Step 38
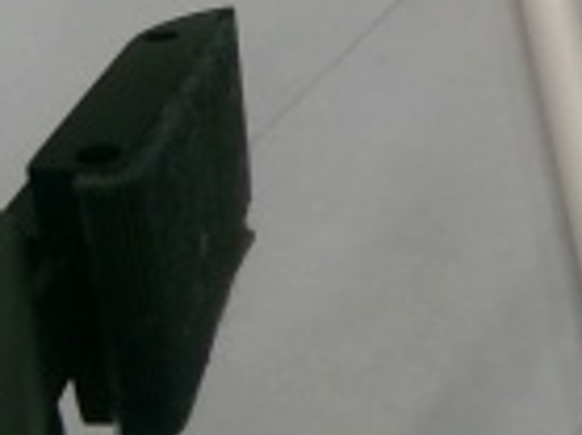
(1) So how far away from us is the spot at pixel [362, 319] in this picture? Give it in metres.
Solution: Approximately 0.180 meters.
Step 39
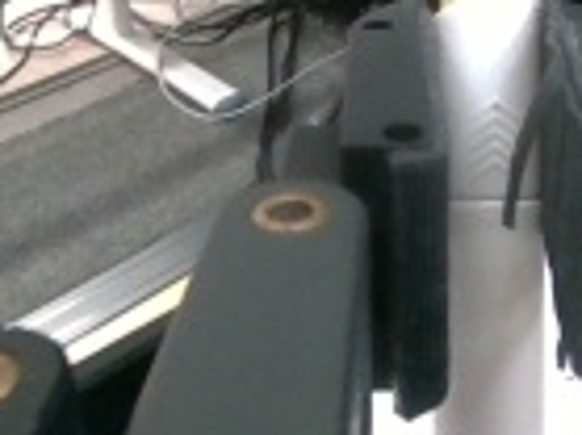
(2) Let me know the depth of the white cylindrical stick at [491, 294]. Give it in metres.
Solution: Approximately 0.112 meters.
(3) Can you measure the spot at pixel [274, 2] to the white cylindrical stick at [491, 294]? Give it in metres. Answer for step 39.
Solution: Approximately 1.927 meters.
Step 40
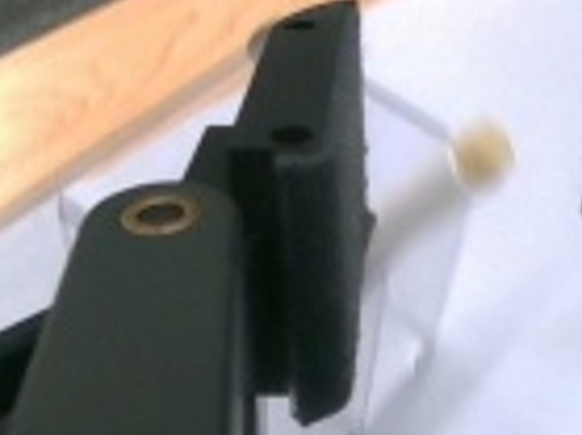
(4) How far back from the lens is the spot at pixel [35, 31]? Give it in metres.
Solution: Approximately 1.408 meters.
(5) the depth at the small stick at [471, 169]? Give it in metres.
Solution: Approximately 0.227 meters.
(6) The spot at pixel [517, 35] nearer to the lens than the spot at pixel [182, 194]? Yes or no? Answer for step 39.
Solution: Yes.
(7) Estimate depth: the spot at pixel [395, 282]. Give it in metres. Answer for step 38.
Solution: Approximately 0.183 meters.
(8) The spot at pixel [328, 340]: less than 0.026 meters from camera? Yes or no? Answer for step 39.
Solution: No.
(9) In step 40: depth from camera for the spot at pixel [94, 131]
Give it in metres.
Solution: Approximately 0.377 meters.
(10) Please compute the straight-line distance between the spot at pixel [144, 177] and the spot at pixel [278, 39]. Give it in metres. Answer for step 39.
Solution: Approximately 0.546 meters.
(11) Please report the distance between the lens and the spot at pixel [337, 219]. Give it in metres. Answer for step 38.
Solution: Approximately 0.191 meters.
